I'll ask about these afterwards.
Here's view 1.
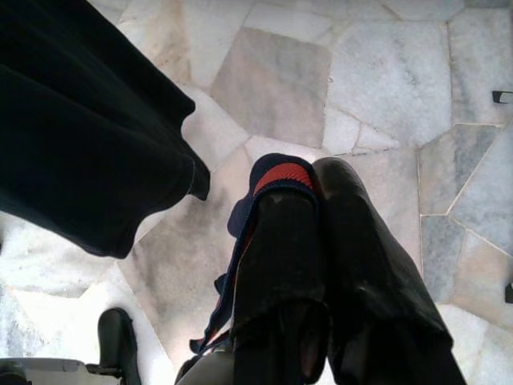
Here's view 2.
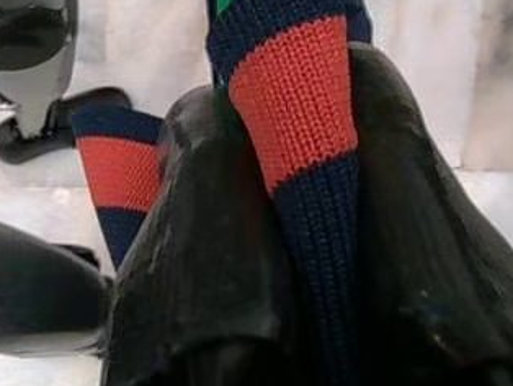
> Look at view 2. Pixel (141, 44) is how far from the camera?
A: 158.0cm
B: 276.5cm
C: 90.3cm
C
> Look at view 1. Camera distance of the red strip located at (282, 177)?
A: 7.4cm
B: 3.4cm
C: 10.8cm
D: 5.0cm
A
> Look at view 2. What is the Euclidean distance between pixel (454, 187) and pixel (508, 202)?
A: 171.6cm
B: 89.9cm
B
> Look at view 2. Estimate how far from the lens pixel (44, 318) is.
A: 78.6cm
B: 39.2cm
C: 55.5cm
B
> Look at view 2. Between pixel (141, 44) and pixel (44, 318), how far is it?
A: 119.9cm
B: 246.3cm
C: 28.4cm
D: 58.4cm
D
